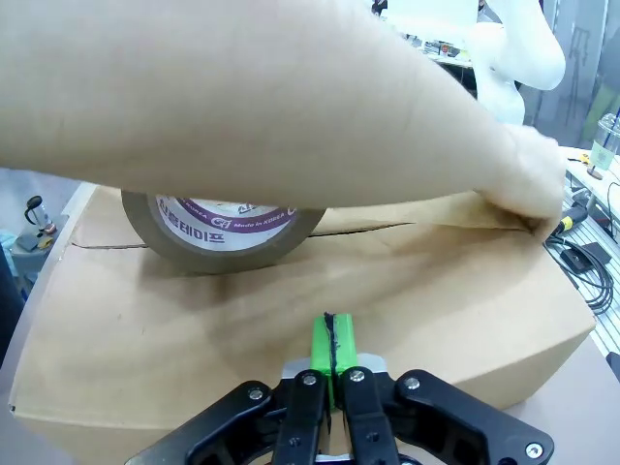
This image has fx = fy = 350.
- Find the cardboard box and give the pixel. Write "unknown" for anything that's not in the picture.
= (291, 319)
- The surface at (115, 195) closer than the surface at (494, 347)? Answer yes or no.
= No.
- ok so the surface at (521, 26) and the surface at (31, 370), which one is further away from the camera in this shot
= surface at (521, 26)
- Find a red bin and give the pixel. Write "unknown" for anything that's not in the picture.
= unknown
